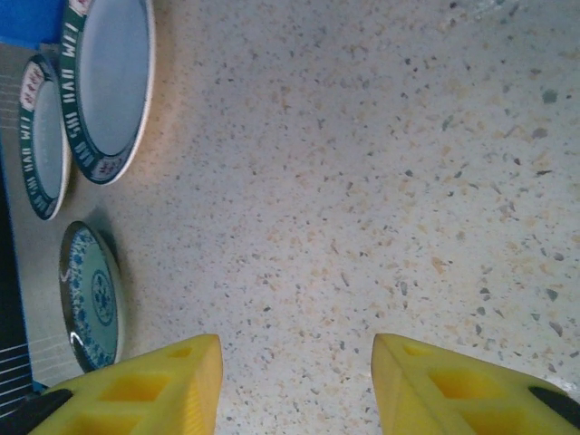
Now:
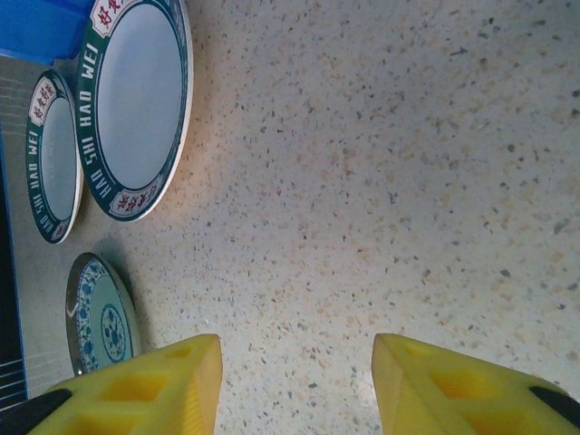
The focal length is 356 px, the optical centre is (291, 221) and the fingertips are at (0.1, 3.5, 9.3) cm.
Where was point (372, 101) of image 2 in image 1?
[302, 39]
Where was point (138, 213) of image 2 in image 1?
[115, 173]
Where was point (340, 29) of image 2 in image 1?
out of view
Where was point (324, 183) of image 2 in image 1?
[267, 120]
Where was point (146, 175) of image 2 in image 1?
[122, 140]
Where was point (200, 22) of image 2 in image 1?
out of view
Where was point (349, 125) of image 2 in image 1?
[284, 64]
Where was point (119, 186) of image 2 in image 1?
[100, 154]
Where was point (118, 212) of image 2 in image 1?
[99, 177]
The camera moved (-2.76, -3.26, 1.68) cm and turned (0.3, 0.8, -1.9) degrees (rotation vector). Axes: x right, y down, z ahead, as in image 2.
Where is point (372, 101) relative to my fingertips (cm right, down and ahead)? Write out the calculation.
In image 1: (302, 39)
Lens distortion: small
Without the rotation = (302, 39) rotated by (-0.3, -0.8, 1.9) degrees = (303, 42)
Shift in x = 303 - 372 = -69 px
Pixels from centre = 303 - 291 = 12 px
Depth = (focal length × move right - pixels from centre × move ahead) / shift = (356 × (-2.76) - 12 × 1.68) / (-69) = (-982.56 - 20.16) / (-69) = -1002.72 / (-69) = 14.5 cm
Right of the camera = (x - centre x) × depth / focal length = (372 - 291) × 14.5 / 356 = 3.3 cm
Down from the camera = (y - centre y) × depth / focal length = (101 - 221) × 14.5 / 356 = -4.9 cm
From the fingertips = (right, down, depth) - fingertips = (3.3, -4.9, 14.5) - (0.1, 3.5, 9.3) = (3.2, -8.4, 5.2) cm
If I closed now, would that point be between the fingertips? no
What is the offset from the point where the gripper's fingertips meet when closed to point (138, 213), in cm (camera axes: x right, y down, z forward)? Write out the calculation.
In image 1: (115, 173)
Lens distortion: small
Without the rotation = (115, 173) rotated by (-0.3, -0.8, 1.9) degrees = (111, 169)
Shift in y = 169 - 213 = -44 px
Pixels from centre = 169 - 221 = -52 px
Depth = (focal length × move down - pixels from centre × move ahead) / shift = (356 × (-3.26) - (-52) × 1.68) / (-44) = (-1160.56 - (-87.36)) / (-44) = -1073.2 / (-44) = 24.4 cm
Right of the camera = (x - centre x) × depth / focal length = (138 - 291) × 24.4 / 356 = -10.5 cm
Down from the camera = (y - centre y) × depth / focal length = (213 - 221) × 24.4 / 356 = -0.5 cm
From the fingertips = (right, down, depth) - fingertips = (-10.5, -0.5, 24.4) - (0.1, 3.5, 9.3) = (-10.6, -4.0, 15.1) cm
If I closed now, would that point be between the fingertips? no
